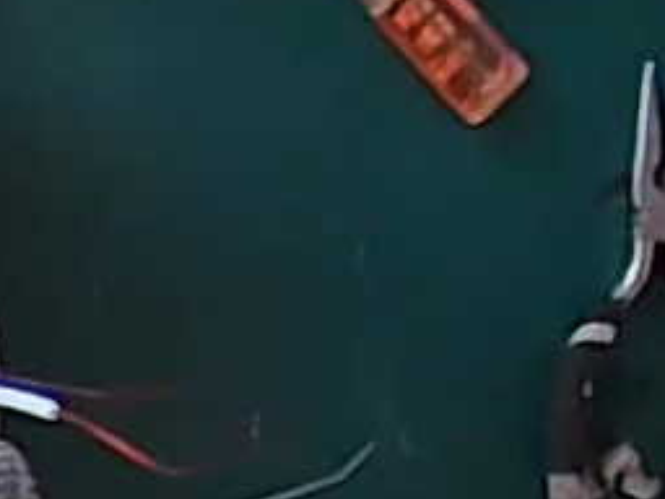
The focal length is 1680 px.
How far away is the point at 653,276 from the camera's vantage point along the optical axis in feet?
1.57

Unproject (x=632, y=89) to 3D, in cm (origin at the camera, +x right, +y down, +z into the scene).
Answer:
(8.2, -4.3, 48.4)

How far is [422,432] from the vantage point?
0.48m

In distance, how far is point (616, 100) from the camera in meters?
0.48

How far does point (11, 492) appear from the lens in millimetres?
238

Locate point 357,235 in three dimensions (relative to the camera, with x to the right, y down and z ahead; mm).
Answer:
(6, -4, 471)

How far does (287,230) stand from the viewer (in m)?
0.47

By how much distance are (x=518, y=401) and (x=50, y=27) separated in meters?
0.17

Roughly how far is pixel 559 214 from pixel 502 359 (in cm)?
4.3

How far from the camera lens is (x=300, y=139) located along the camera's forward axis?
1.535 feet

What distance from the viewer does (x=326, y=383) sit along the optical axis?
47.4 centimetres

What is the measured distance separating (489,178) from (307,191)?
5.0cm

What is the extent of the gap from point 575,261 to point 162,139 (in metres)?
0.12

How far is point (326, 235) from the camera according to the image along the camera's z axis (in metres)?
0.47

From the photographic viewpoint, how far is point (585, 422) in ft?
1.57

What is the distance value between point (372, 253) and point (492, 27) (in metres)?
0.07

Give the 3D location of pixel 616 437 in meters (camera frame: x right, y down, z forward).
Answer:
(0.079, 0.053, 0.480)
